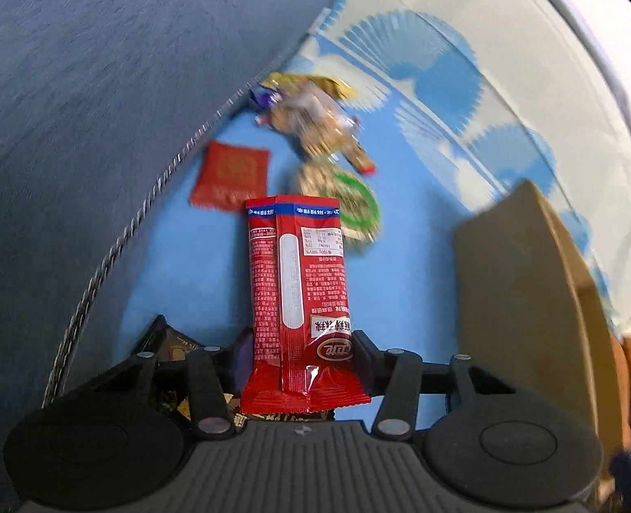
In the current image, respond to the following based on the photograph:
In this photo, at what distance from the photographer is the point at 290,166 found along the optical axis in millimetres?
265

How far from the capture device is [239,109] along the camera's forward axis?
0.894ft

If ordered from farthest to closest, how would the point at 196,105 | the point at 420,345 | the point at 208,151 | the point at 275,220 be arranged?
1. the point at 420,345
2. the point at 208,151
3. the point at 275,220
4. the point at 196,105

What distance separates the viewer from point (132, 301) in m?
0.140

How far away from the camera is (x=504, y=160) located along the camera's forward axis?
51.9 centimetres

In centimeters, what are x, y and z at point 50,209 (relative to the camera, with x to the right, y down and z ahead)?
(-6.8, -1.3, 5.6)

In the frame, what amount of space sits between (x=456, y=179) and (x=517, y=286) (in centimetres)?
29.1

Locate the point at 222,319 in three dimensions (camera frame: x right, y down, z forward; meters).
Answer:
(-0.052, 0.036, 0.165)

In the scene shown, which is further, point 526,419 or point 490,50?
point 490,50

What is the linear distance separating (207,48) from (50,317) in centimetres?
12.3

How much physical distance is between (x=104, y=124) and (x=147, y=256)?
0.333 feet

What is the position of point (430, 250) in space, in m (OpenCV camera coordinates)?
(0.129, -0.008, 0.325)

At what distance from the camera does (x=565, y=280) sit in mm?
197

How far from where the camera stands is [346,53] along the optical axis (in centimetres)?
42.7

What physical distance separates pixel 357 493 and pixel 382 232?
262mm

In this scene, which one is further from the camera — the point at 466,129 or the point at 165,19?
the point at 466,129

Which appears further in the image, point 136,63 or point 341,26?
point 341,26

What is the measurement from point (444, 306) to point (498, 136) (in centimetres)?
41.7

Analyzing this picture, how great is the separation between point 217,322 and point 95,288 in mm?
76

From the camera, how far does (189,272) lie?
169mm

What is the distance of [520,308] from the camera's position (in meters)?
0.232

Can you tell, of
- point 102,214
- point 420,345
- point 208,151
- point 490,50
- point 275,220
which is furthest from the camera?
point 490,50

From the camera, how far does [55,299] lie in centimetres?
7.0
